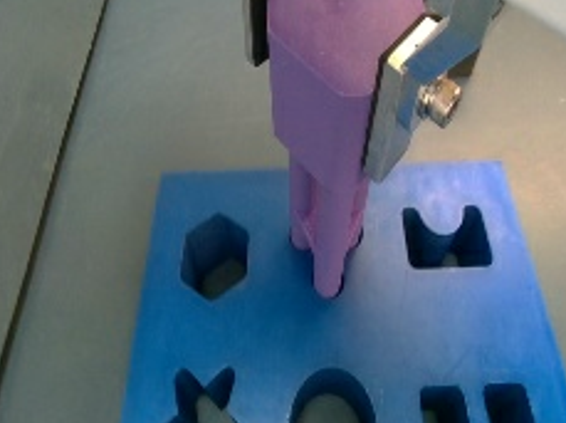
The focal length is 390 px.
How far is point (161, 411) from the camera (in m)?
0.195
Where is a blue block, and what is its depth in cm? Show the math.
Position in the image: (470, 345)
Endpoints: (139, 325), (547, 325)
Apparent span = 547 - 139 = 408 px
True span ≈ 22.5 cm
Depth = focal length * true span / apparent span = 390 * 22.5 / 408 = 21.5 cm
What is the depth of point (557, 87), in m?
0.350
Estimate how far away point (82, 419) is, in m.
0.240
